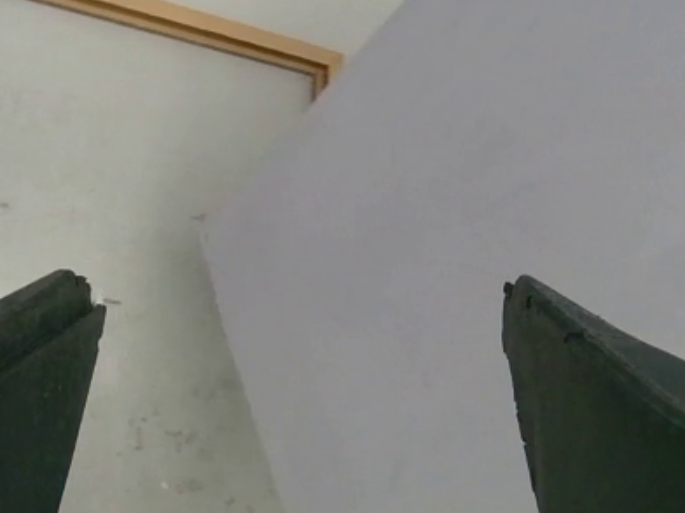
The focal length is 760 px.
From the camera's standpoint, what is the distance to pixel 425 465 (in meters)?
0.335

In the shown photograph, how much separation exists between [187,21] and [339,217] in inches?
11.83

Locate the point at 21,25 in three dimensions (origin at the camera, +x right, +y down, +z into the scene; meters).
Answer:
(-0.228, -0.164, 0.518)

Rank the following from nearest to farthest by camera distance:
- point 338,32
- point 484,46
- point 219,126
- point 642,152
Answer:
point 642,152 < point 484,46 < point 219,126 < point 338,32

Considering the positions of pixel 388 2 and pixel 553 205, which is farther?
pixel 388 2

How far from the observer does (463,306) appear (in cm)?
31.8

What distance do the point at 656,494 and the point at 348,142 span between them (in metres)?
0.287

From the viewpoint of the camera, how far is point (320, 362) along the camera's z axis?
37.6cm

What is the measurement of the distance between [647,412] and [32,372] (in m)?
0.087

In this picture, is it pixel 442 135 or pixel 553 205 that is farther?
pixel 442 135

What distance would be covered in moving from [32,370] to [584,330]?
0.083 m

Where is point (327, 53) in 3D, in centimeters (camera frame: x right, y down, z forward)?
(-1.3, -17.8, 64.8)

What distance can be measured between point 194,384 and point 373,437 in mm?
235

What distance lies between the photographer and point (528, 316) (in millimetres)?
132

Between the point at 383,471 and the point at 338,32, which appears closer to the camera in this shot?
the point at 383,471

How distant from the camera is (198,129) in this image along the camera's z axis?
58.4 cm

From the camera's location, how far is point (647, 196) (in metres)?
0.267

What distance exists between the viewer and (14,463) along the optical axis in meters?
0.111

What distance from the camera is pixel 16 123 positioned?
508 millimetres

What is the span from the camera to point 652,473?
0.273 feet

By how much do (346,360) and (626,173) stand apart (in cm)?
15.7

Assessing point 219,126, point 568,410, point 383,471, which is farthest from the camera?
point 219,126

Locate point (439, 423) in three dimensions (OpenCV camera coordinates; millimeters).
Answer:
(41, 70, 329)
